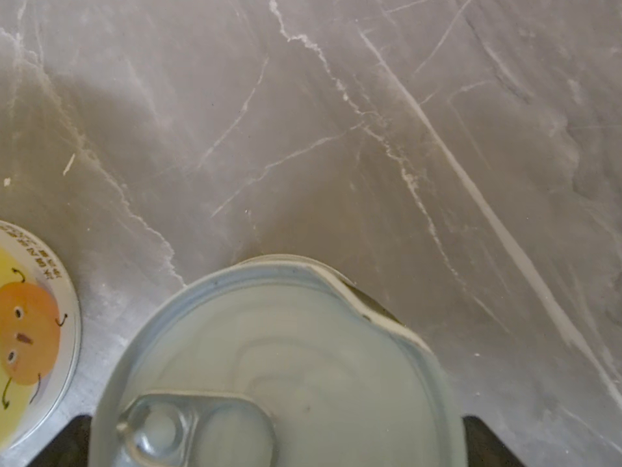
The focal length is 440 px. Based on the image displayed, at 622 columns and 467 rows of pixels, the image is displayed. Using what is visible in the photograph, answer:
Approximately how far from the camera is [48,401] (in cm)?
13.4

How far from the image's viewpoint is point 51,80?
0.488 ft

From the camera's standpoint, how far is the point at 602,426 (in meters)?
0.160

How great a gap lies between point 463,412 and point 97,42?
0.579 feet

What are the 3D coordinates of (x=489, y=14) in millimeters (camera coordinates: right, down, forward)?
(64, -75, 162)

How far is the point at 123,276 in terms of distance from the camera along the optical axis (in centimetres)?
14.9

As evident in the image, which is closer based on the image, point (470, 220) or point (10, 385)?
point (10, 385)

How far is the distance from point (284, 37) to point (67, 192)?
0.310 ft

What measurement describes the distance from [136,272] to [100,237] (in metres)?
0.018

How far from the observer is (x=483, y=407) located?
0.517 ft

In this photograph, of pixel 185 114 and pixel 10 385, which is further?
pixel 185 114

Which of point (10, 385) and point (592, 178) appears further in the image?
point (592, 178)

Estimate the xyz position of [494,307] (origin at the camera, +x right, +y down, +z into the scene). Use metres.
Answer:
(0.061, 0.022, 0.159)

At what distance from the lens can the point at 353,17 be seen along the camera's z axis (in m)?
0.158

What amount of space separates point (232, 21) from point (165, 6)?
26 millimetres

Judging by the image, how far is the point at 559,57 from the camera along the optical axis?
16.3cm

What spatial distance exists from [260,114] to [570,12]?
118 millimetres

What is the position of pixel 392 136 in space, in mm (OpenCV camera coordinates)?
(29, -33, 158)

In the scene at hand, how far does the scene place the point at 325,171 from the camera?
0.511 ft

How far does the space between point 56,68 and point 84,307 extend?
8.2 cm

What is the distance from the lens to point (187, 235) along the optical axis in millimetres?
151
